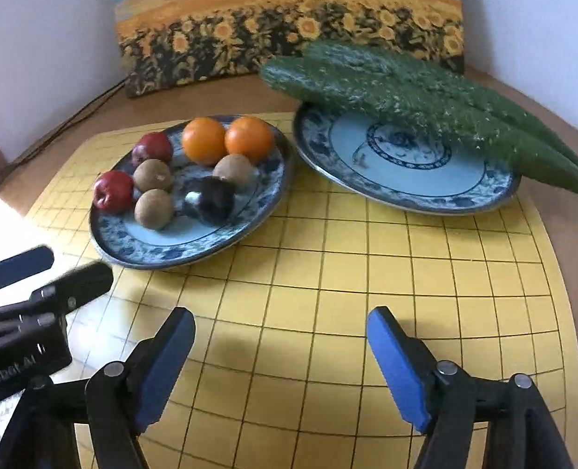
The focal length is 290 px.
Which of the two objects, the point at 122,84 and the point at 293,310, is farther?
the point at 122,84

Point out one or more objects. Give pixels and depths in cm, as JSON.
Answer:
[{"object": "fruit plate", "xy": [133, 249], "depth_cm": 15.5}, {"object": "yellow gridded mat", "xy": [329, 295], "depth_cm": 13.5}]

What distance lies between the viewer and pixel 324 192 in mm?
178

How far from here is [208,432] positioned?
0.10 metres

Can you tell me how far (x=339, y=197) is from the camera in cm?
17.4

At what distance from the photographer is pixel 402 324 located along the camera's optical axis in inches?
4.76

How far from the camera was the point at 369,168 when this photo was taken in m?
0.18

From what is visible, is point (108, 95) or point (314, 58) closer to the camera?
point (314, 58)

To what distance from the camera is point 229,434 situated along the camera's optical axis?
9.7 cm

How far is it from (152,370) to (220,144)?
0.493 feet

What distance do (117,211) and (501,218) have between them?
0.26m

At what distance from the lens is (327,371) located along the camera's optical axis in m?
0.11

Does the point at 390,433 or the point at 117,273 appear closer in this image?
the point at 390,433

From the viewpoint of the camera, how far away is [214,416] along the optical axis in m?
0.10

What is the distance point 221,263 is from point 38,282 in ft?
0.51

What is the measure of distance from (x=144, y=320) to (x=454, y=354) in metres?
0.16

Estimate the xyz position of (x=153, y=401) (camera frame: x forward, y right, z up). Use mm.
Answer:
(66, -39, -49)

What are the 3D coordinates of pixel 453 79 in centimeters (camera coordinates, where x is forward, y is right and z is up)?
(16.6, 12.4, 11.6)
